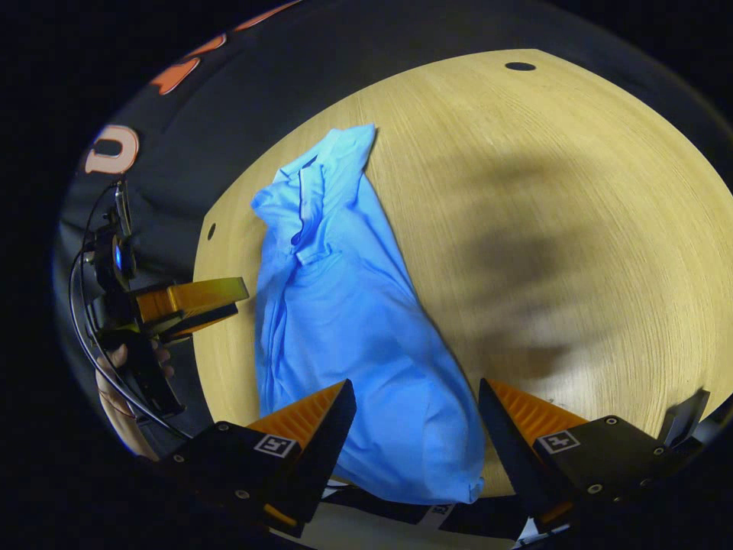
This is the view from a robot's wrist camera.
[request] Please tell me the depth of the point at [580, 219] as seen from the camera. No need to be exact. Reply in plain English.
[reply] The z-distance from the camera to the point at [580, 219] is 0.13 m.
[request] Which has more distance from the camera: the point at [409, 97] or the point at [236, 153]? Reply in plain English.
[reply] Of the point at [236, 153] and the point at [409, 97], the one farther from the camera is the point at [236, 153].
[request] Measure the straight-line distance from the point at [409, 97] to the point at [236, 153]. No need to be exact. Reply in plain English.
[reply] The direct distance between the point at [409, 97] and the point at [236, 153] works out to 0.44 m.
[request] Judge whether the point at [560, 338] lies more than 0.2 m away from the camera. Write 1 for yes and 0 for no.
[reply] 0
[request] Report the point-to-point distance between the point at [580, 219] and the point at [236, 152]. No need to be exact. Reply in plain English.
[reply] The straight-line distance between the point at [580, 219] and the point at [236, 152] is 0.68 m.
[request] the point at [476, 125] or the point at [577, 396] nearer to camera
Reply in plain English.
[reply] Between the point at [476, 125] and the point at [577, 396], the one more in the foreground is the point at [577, 396].
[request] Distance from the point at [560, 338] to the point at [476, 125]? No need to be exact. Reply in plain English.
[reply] The actual distance between the point at [476, 125] and the point at [560, 338] is close to 0.25 m.
